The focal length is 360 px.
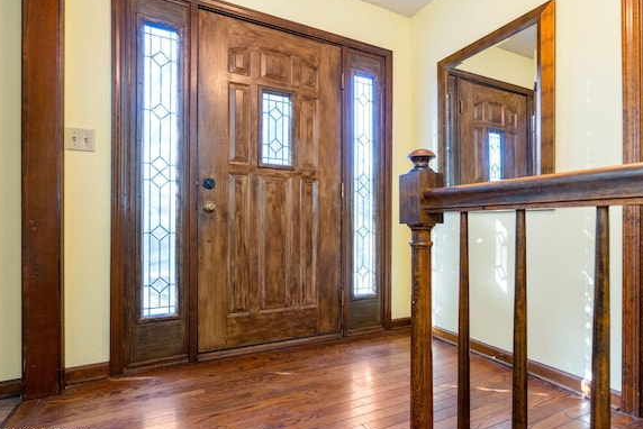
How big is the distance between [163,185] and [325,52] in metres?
1.39

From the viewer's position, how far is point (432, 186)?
1025mm

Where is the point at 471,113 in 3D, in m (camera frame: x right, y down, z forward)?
(0.98, -0.66, 2.33)

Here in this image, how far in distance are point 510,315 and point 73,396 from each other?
2.28 meters

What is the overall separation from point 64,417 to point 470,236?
2.28 metres

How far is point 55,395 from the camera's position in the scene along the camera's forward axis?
5.48ft

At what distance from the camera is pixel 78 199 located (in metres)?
1.82

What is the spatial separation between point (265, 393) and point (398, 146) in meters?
1.91

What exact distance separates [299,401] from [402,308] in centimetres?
136

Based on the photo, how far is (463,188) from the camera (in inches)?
35.2

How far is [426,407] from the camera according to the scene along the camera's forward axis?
1.02 meters

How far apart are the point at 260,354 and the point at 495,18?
2.46 m

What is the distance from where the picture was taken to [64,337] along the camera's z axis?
1776 millimetres

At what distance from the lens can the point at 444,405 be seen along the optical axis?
1.57 metres

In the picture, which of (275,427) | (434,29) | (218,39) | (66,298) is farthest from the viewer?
(434,29)

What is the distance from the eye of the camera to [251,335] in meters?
2.20

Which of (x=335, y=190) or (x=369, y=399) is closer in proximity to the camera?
(x=369, y=399)

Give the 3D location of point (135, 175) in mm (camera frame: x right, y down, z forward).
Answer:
(-995, -208, 1932)

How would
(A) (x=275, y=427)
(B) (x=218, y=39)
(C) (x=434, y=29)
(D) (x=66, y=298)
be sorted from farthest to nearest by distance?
(C) (x=434, y=29) > (B) (x=218, y=39) > (D) (x=66, y=298) > (A) (x=275, y=427)

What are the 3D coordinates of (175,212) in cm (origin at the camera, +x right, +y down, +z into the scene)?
(-82, -1, 204)

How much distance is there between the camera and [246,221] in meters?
2.22

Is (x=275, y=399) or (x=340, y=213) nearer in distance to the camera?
(x=275, y=399)

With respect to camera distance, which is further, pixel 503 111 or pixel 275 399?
pixel 503 111
